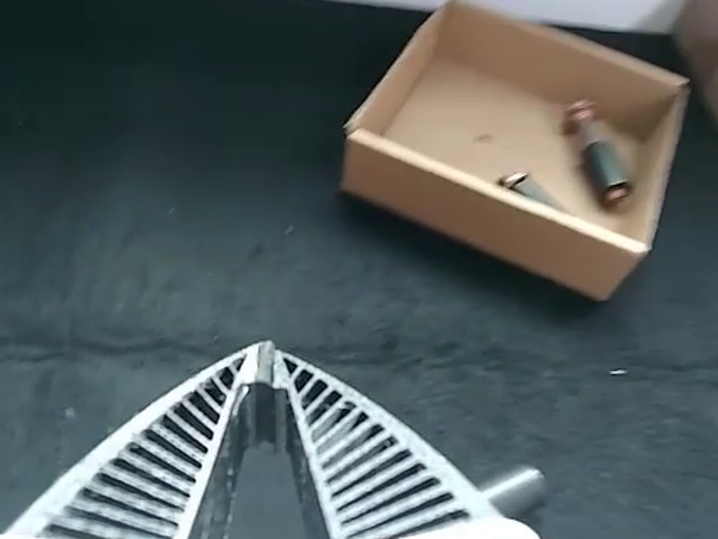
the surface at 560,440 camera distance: 29.2 cm
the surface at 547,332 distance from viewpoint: 33.8 cm
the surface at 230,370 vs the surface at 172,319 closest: the surface at 230,370
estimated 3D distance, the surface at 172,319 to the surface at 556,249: 21.0 cm
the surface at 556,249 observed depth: 35.1 cm
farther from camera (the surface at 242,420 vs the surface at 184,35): the surface at 184,35
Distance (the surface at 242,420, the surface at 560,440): 21.5 cm
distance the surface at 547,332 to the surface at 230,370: 25.2 cm
